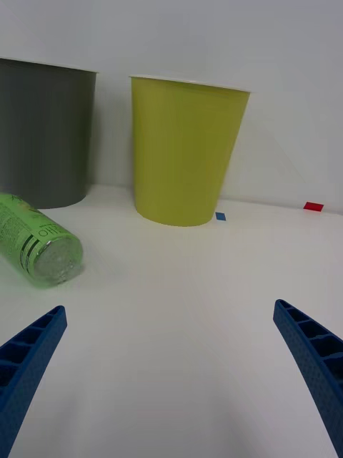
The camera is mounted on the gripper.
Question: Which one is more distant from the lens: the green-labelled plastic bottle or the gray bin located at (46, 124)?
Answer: the gray bin

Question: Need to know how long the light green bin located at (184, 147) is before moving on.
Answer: 22.8 centimeters

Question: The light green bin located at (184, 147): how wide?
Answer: 16.3 centimeters

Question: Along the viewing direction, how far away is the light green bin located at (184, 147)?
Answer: 42.9 centimeters

